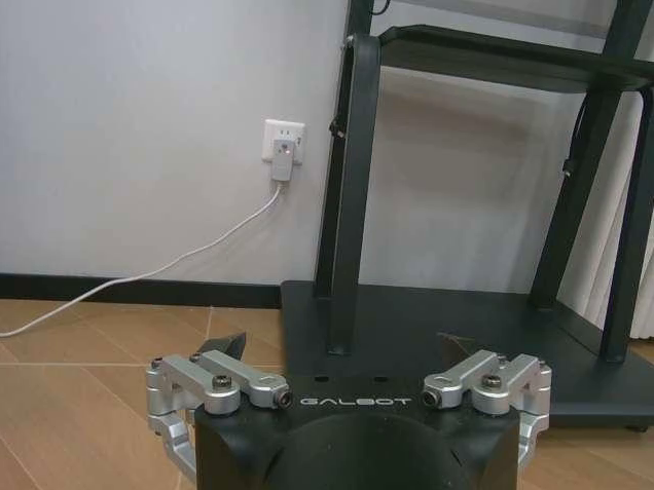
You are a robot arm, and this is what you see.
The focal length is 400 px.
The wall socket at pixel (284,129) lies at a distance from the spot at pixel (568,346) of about 72.1 cm.
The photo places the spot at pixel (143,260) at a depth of 88.9 cm.
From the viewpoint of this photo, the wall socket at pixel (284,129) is 84.4 cm away.
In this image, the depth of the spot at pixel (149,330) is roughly 81.6 cm.
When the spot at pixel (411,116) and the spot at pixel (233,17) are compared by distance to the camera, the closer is the spot at pixel (233,17).
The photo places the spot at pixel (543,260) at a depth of 92.8 cm.
